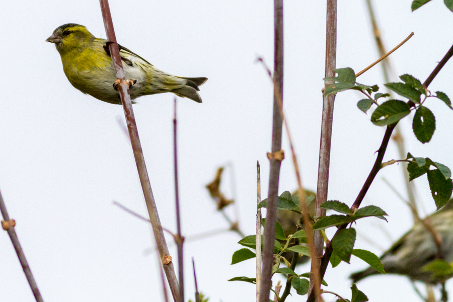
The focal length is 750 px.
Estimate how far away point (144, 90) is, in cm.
48.4
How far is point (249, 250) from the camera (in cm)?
28.6
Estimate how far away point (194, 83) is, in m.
0.516
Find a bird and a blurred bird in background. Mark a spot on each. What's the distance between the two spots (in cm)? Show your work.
Bird: at (101, 71), depth ≈ 46.0 cm
Blurred bird in background: at (293, 223), depth ≈ 65.3 cm
Offset across the image ≈ 17.4 cm
Depth offset = 65.3 - 46.0 = 19.3 cm
Straight-line distance = √(offset across the image² + depth offset²) = √(17.4² + 19.3²) = 26.0 cm
